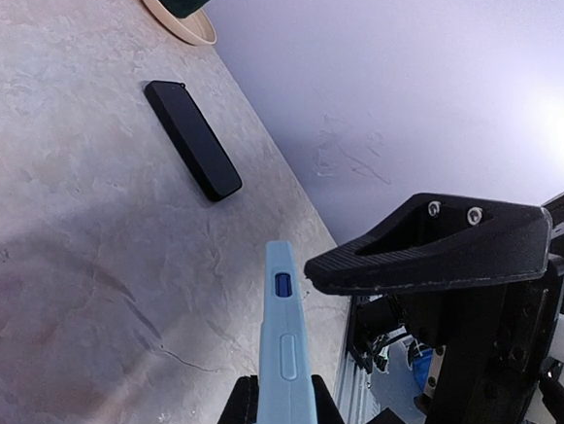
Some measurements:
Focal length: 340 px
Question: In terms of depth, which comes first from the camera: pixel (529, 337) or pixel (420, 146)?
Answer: pixel (529, 337)

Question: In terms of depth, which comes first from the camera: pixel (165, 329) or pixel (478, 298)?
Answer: pixel (478, 298)

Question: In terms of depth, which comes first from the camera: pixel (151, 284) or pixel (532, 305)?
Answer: pixel (532, 305)

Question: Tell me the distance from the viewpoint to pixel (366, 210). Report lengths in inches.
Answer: 28.1 inches

